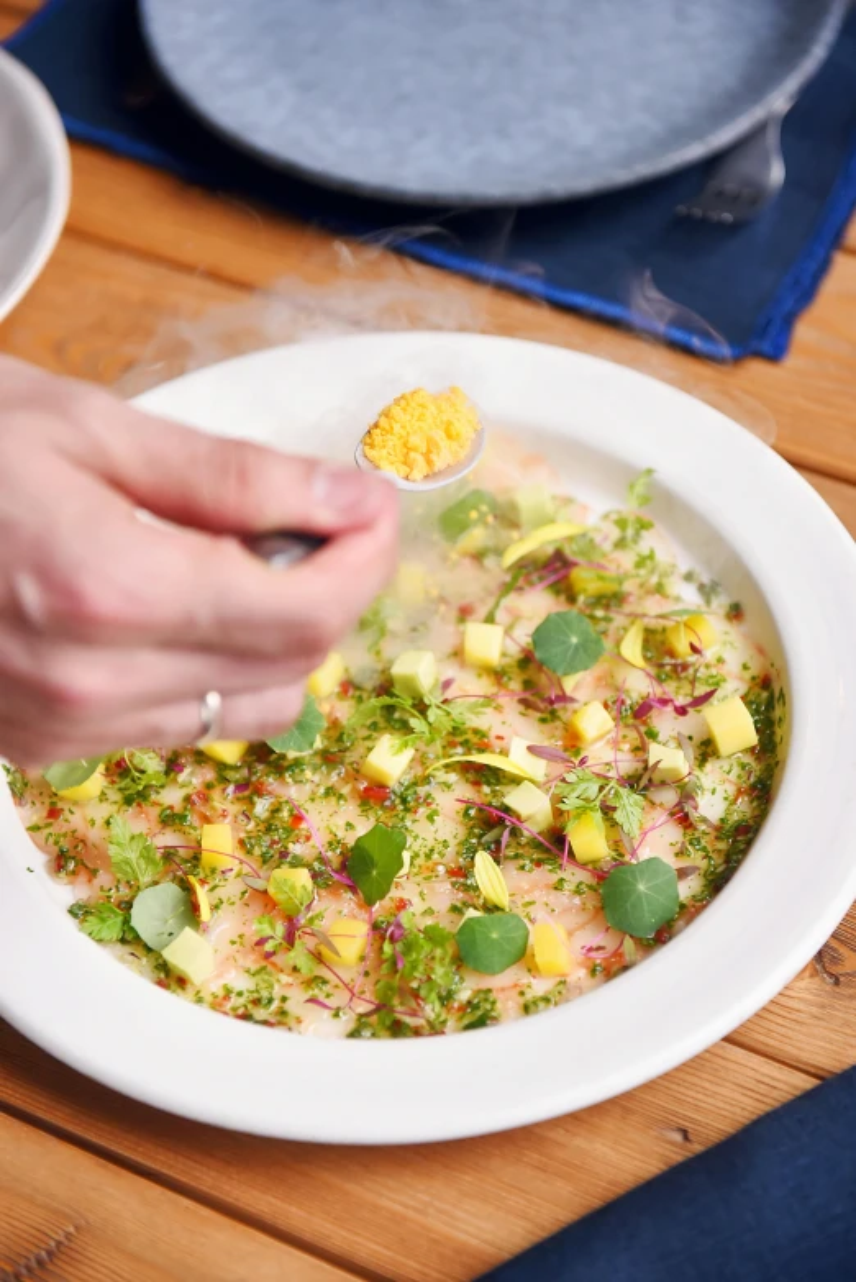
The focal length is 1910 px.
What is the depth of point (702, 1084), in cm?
47.2
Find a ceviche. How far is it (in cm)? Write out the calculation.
Pixel: (446, 782)
Edges: (105, 946), (748, 638)
Apparent span = √((748 − 105)² + (946 − 638)²) = 713 px
Real span ≈ 19.4 cm
Depth = focal length × real span ÷ apparent span = 1910 × 19.4 ÷ 713 = 52.0 cm
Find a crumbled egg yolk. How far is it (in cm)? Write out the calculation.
Pixel: (422, 433)
Edges: (366, 456), (474, 410)
Apparent span = √((474 − 366)² + (456 − 410)²) = 117 px
Real span ≈ 3.4 cm
Depth = focal length × real span ÷ apparent span = 1910 × 3.4 ÷ 117 = 55.5 cm
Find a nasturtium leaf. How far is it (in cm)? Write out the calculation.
Pixel: (376, 861)
Edges: (366, 902), (386, 827)
Apparent span = √((386 − 366)² + (902 − 827)²) = 78 px
Real span ≈ 2.0 cm
Depth = focal length × real span ÷ apparent span = 1910 × 2.0 ÷ 78 = 49.0 cm
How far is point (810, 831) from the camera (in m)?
0.488
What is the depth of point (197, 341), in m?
0.637
